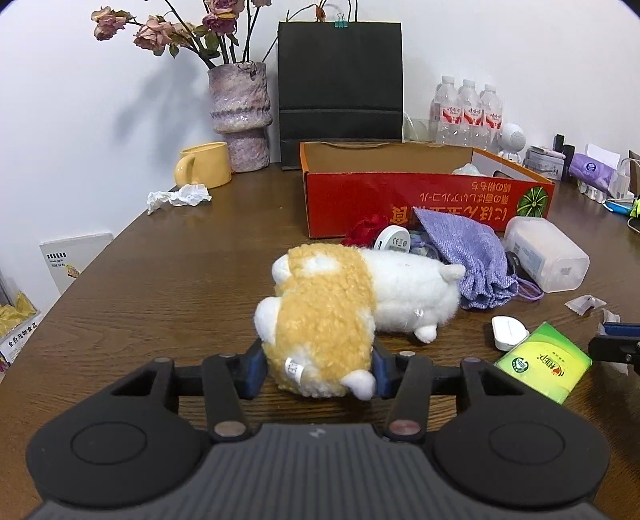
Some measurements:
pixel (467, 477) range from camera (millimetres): 40
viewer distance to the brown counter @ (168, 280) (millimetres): 265
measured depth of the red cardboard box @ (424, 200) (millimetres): 298
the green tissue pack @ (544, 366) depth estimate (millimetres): 133
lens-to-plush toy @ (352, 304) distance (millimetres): 136
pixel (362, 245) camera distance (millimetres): 249
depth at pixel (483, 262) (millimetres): 225
